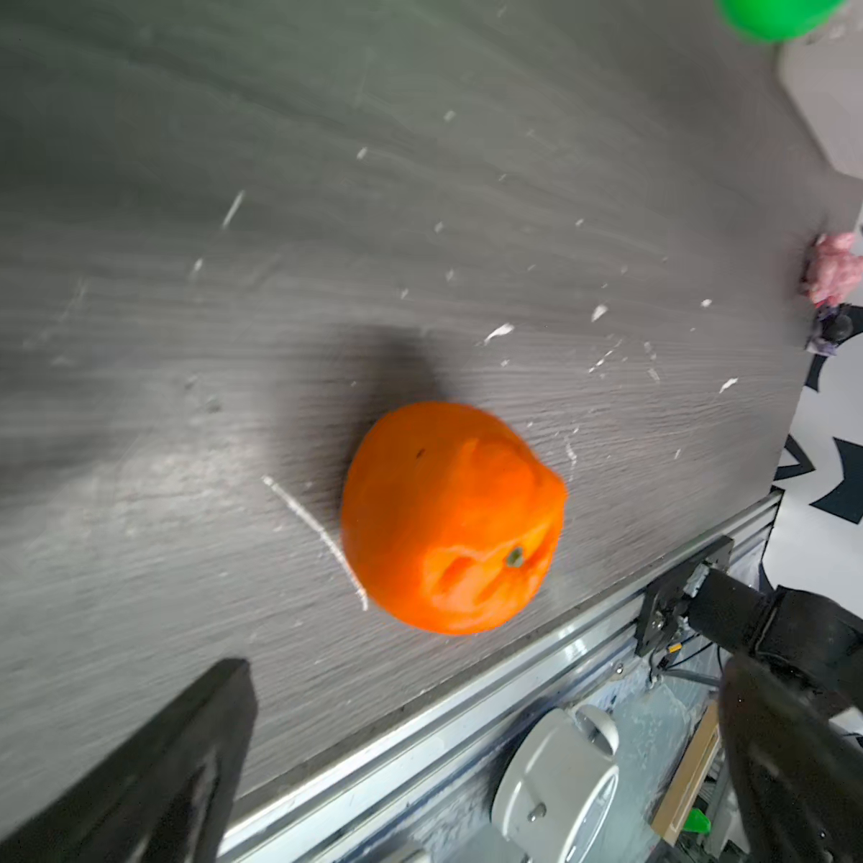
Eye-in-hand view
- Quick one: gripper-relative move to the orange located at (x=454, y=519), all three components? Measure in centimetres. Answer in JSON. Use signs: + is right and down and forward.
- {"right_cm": -0.5, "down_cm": -0.2, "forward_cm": 4.8}
